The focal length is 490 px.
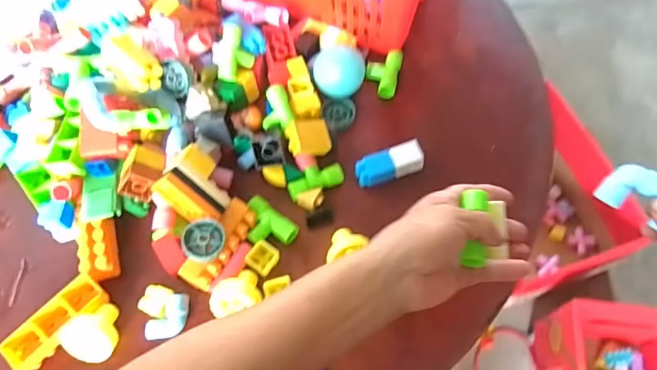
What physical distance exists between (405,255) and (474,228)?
0.191ft

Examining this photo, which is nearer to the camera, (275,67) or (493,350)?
(275,67)

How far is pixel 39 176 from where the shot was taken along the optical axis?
1.683 ft

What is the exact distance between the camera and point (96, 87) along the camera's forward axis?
471mm

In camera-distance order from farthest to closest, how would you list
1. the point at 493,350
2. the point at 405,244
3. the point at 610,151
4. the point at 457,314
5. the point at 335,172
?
the point at 610,151
the point at 493,350
the point at 335,172
the point at 457,314
the point at 405,244

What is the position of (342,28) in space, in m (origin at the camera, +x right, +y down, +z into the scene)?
(0.017, -0.191, 0.593)

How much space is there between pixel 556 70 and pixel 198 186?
128.9cm

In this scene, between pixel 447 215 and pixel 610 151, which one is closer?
pixel 447 215

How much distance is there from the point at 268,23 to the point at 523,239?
38.1 cm

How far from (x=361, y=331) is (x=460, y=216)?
0.331 feet

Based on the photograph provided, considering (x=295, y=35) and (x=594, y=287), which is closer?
(x=295, y=35)

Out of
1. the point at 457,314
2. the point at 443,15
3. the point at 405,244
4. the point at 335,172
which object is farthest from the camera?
the point at 443,15

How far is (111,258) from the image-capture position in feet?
1.52

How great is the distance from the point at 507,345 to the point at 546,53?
914mm

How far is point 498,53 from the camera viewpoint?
61.7 cm

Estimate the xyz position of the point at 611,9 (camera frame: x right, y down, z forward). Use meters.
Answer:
(0.841, -0.521, 1.444)

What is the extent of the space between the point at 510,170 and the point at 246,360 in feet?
1.23

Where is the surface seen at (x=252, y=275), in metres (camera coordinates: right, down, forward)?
(-0.072, 0.086, 0.460)

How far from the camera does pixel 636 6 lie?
1.42 meters

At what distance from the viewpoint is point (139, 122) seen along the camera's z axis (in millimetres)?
471

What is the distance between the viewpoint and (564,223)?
1099 millimetres

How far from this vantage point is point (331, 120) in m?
0.55

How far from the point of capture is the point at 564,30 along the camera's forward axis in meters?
1.47
